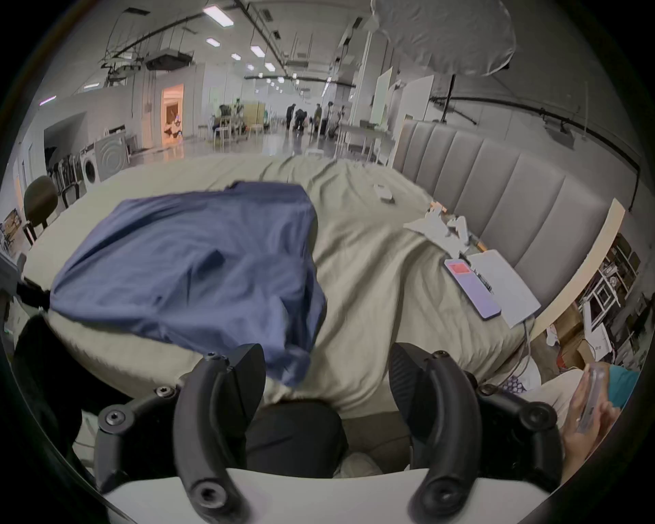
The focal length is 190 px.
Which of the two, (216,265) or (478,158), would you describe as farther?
(478,158)

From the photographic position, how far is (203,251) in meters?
0.295

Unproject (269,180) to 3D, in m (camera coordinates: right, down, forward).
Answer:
(-0.198, -0.277, 0.600)

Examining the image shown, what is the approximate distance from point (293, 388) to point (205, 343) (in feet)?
0.366

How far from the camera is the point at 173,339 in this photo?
172 mm

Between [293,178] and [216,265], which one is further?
[293,178]

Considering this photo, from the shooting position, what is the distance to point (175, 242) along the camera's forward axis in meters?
0.299

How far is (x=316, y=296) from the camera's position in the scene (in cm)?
26.0

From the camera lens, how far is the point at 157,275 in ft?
0.770

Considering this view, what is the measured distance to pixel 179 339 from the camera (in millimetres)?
174

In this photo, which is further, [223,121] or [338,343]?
[223,121]

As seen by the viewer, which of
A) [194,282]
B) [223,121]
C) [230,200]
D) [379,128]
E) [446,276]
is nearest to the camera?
[194,282]

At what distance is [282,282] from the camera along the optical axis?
25.2 cm

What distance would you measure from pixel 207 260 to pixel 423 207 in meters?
0.683

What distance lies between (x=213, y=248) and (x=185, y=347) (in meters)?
0.188

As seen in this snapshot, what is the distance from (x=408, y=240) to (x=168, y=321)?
475 mm

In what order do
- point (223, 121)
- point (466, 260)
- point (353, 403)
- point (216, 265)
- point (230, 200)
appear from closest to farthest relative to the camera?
point (353, 403) → point (216, 265) → point (466, 260) → point (230, 200) → point (223, 121)

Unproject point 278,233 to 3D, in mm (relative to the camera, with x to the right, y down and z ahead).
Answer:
(-91, -53, 349)

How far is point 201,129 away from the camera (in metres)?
4.304

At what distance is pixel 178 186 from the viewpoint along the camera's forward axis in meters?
0.505

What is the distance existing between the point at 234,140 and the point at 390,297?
6.140 metres

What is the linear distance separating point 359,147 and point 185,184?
5.553m

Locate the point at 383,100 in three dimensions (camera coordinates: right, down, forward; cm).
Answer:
(111.9, -321.9, 287.9)
